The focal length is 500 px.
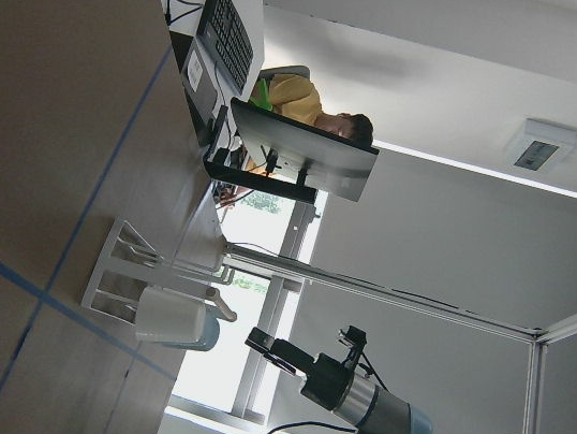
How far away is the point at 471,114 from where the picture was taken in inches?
100.37

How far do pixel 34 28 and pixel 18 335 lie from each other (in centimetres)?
32.9

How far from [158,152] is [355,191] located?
63.7 cm

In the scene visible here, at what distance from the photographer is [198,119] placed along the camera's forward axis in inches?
42.58

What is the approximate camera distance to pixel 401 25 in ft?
7.419

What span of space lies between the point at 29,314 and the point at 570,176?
2.835 meters

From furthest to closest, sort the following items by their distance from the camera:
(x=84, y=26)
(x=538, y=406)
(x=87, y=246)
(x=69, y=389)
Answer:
(x=538, y=406), (x=69, y=389), (x=87, y=246), (x=84, y=26)

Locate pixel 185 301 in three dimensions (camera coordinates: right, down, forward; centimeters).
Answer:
(-14.3, 11.6, 68.6)

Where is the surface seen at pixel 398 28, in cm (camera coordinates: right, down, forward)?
(49.2, -84.3, 225.6)

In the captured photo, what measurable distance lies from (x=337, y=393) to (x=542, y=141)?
6.871ft

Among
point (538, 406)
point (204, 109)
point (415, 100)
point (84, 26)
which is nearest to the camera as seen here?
point (84, 26)

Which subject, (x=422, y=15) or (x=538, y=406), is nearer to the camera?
(x=538, y=406)

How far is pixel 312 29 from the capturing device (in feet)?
7.703

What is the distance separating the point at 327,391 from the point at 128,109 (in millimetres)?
525

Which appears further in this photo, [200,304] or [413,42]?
[413,42]

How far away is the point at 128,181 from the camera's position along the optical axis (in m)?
0.724

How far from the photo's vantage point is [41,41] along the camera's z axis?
465 millimetres

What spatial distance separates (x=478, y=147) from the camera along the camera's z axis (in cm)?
278.2

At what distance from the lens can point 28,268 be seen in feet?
1.771

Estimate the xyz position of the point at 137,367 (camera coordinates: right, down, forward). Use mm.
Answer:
(-300, 300, 983)

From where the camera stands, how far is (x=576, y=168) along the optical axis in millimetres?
2631

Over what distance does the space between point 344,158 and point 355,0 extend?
59.52 inches

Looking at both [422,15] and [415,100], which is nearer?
[422,15]
